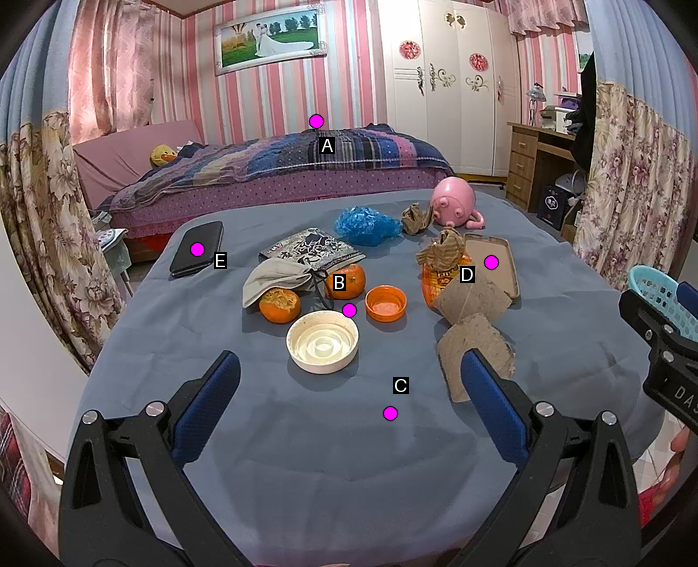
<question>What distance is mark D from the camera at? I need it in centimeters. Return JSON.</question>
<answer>{"result_cm": 32.6}</answer>
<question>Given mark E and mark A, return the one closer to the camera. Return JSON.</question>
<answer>{"result": "mark E"}</answer>
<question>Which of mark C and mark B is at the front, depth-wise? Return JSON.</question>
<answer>{"result": "mark C"}</answer>
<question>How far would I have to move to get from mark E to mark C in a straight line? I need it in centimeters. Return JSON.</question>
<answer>{"result_cm": 37.8}</answer>
